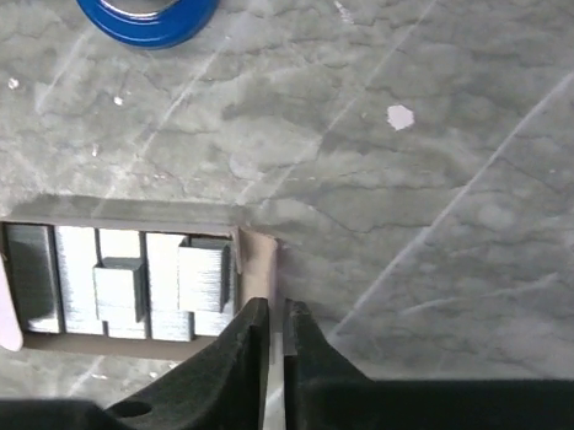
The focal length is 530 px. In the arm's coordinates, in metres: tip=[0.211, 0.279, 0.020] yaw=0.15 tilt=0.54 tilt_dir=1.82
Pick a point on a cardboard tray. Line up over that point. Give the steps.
Cardboard tray: at (255, 263)
Where the gripper would land: (280, 299)
Error right in the picture ≈ -0.007 m
Error up in the picture ≈ 0.011 m
Picture right, in the arm's axes = (cos(yaw), sin(yaw)) = (cos(0.15), sin(0.15)) = (0.989, 0.149)
Picture up, in the arm's axes = (-sin(yaw), cos(yaw)) = (-0.149, 0.989)
Move = error right · picture right + error up · picture up = -0.007 · (0.989, 0.149) + 0.011 · (-0.149, 0.989) = (-0.009, 0.010) m
New position = tip + move = (0.211, 0.279) + (-0.009, 0.010) = (0.202, 0.289) m
Distance to move = √((-0.009)² + 0.010²) = 0.013 m
Lined up before moving (within 0.02 m)? 0.013 < 0.02, so yes
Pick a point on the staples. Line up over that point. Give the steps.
Staples: at (123, 278)
Where the gripper would land: (280, 299)
Error right in the picture ≈ -0.045 m
Error up in the picture ≈ 0.007 m
Picture right, in the arm's axes = (cos(yaw), sin(yaw)) = (cos(0.15), sin(0.15)) = (0.989, 0.149)
Picture up, in the arm's axes = (-sin(yaw), cos(yaw)) = (-0.149, 0.989)
Move = error right · picture right + error up · picture up = -0.045 · (0.989, 0.149) + 0.007 · (-0.149, 0.989) = (-0.046, 0.000) m
New position = tip + move = (0.211, 0.279) + (-0.046, 0.000) = (0.165, 0.279) m
Distance to move = √((-0.046)² + 0.000²) = 0.046 m
Lined up before moving (within 0.02 m)? 0.046 ≥ 0.02, so no
